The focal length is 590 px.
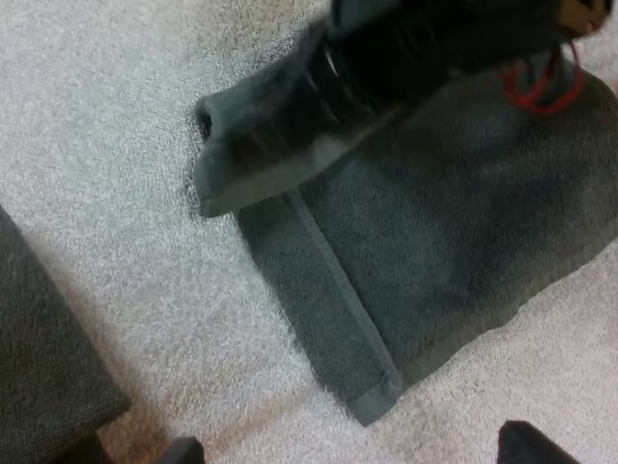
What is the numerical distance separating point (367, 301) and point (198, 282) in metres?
0.09

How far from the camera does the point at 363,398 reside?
31.5 cm

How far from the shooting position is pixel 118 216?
1.029ft

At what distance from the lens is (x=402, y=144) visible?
0.34 metres

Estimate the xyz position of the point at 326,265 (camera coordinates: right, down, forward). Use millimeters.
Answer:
(4, 13, 325)

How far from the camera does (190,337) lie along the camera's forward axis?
0.31m

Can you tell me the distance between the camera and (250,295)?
1.044 feet

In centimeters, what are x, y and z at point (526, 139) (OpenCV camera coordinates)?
(12.0, -6.0, 34.6)

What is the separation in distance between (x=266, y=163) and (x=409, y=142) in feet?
0.29

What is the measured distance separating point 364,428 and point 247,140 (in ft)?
0.54

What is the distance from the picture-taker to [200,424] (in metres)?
0.30

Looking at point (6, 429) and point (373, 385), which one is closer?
point (6, 429)

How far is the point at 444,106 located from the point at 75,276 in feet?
0.73

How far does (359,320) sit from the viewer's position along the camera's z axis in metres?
0.32

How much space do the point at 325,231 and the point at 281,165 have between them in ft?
0.16

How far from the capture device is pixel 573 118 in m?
0.35

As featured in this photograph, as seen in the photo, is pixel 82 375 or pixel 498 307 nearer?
pixel 82 375

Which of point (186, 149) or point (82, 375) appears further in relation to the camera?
point (186, 149)

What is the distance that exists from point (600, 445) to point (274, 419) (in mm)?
185

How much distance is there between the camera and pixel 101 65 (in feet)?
1.06

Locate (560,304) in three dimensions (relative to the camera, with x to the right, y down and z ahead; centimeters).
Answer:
(14.1, 3.7, 34.7)
